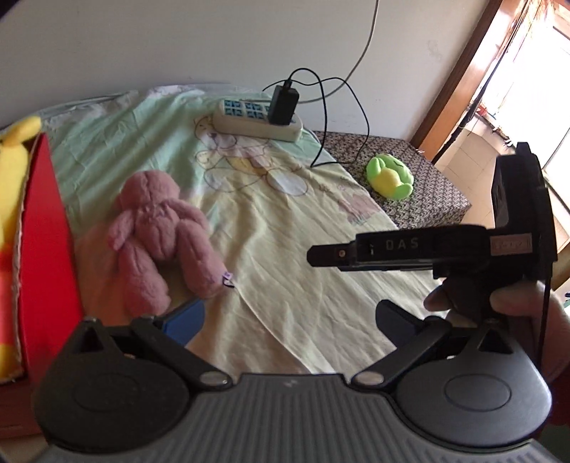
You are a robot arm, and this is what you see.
Question: How far off is the pink plush bear from whoever took this picture?
Answer: 217 mm.

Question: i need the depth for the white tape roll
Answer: Not in the image.

Question: How far does the camera sit from the white power strip?
Answer: 438 mm.

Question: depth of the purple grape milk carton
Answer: Not in view.

